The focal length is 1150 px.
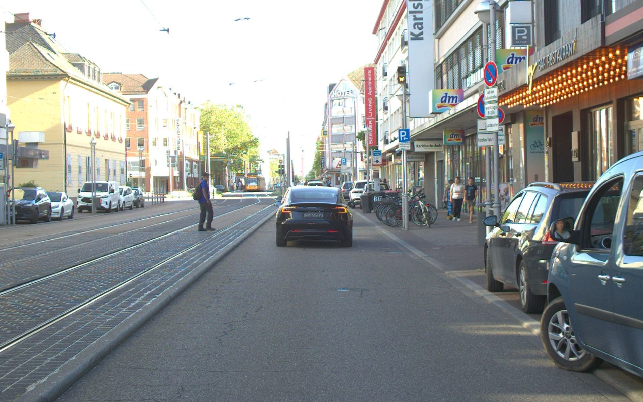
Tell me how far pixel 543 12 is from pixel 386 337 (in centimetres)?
2274

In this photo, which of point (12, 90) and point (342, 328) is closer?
point (342, 328)

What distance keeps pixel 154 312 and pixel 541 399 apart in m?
5.75

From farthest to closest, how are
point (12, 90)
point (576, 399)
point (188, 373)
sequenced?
point (12, 90) → point (188, 373) → point (576, 399)

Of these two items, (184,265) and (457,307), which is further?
(184,265)

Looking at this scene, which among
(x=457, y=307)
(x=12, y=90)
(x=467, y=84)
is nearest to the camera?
(x=457, y=307)

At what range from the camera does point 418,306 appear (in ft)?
46.9

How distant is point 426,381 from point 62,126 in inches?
2784

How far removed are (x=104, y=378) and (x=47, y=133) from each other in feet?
188

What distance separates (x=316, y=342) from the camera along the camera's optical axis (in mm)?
11011

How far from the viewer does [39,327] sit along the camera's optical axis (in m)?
11.8

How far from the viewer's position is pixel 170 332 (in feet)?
38.6

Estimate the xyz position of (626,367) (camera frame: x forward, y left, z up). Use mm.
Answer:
(8227, -2205, -1217)

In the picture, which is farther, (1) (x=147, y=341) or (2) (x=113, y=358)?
(1) (x=147, y=341)

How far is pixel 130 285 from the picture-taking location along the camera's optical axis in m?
16.5

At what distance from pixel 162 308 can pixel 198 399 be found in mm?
5209

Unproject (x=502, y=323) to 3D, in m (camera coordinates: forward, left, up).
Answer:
(12.51, -2.00, -1.37)

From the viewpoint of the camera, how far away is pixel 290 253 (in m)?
24.9

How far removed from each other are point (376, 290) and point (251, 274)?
10.8 feet

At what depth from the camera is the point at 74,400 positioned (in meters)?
8.06

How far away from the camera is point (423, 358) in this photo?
10.1 metres

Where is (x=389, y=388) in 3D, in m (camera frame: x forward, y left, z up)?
(8.55, -0.52, -1.42)

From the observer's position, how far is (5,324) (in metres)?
12.0
